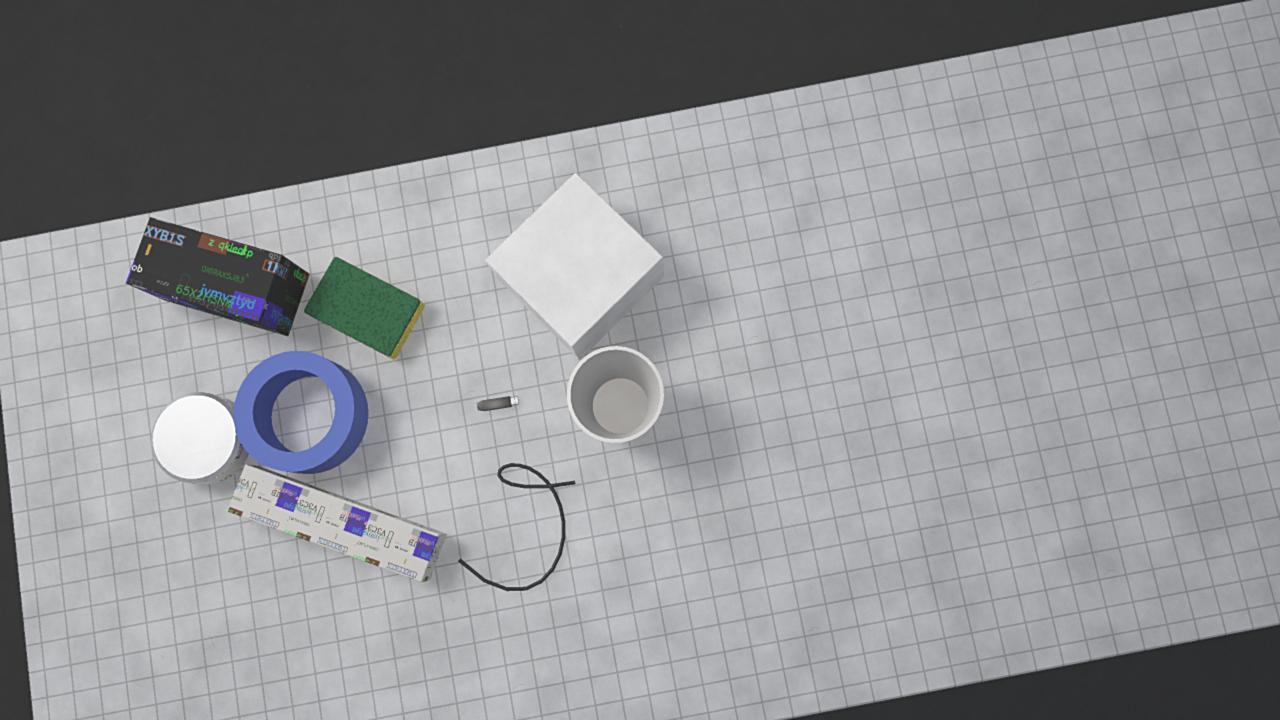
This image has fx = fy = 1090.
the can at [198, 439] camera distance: 1011 mm
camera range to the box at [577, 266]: 976 mm
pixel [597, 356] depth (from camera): 954 mm
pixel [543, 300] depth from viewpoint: 972 mm
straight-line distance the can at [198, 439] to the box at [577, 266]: 388 mm
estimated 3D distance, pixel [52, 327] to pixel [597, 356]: 550 mm
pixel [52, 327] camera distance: 1067 mm
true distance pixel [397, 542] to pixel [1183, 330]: 761 mm
